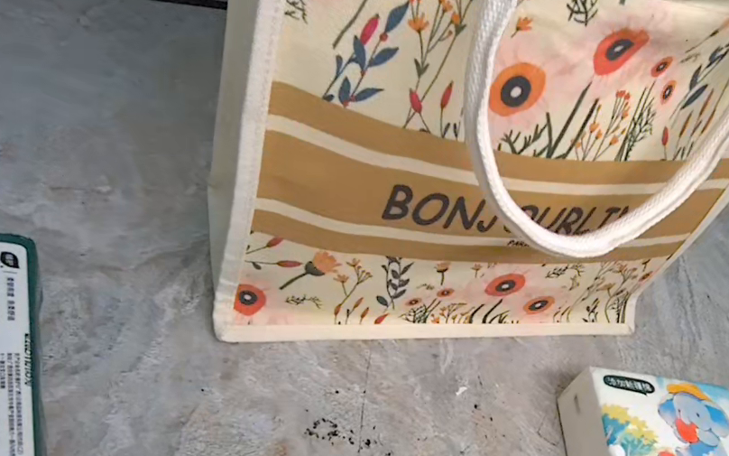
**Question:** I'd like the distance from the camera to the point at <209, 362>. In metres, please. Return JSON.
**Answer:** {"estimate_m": 0.42}

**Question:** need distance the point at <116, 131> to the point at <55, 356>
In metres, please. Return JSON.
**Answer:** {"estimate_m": 0.19}

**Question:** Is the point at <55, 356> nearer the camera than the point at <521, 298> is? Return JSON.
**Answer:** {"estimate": true}

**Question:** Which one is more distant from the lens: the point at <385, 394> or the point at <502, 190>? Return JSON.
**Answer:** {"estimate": "point at <385, 394>"}

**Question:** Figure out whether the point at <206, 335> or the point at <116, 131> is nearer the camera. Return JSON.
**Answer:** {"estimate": "point at <206, 335>"}

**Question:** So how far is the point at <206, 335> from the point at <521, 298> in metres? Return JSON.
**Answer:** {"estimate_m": 0.22}

